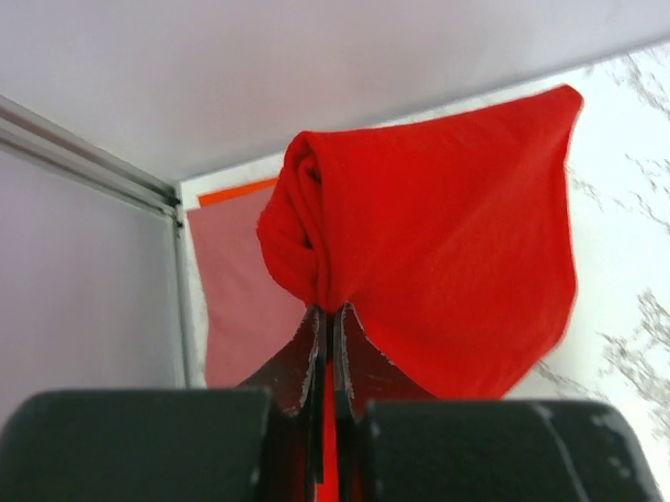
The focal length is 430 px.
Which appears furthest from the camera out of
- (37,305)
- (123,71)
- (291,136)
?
(291,136)

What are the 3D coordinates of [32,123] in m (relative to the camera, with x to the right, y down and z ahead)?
(-0.253, -0.107, 0.359)

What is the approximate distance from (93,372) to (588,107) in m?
0.529

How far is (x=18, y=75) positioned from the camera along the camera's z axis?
1.022ft

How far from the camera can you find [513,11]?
1.092 ft

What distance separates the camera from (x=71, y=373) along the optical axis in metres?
0.378

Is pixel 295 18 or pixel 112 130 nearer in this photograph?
pixel 295 18

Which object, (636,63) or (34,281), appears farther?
(636,63)

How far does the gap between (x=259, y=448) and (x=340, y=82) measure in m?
0.392

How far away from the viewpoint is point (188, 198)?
502 mm

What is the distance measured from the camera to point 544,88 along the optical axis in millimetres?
417

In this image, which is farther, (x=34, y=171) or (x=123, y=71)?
(x=34, y=171)

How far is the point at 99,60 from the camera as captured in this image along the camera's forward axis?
0.311 m

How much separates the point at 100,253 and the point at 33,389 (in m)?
0.145

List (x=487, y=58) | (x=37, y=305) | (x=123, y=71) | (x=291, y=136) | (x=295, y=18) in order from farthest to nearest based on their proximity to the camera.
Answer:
(x=291, y=136) → (x=487, y=58) → (x=37, y=305) → (x=123, y=71) → (x=295, y=18)

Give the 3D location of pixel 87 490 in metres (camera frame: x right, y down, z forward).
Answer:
(-0.017, 0.017, 0.029)

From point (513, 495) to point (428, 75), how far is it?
1.368 ft

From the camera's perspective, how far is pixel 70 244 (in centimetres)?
40.5

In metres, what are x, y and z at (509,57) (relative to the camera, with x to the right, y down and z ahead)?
(0.159, -0.176, 0.391)

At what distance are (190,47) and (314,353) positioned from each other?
0.294m

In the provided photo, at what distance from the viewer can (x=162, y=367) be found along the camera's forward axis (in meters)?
0.482

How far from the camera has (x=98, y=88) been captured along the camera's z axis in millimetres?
340

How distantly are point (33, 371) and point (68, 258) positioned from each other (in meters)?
0.106
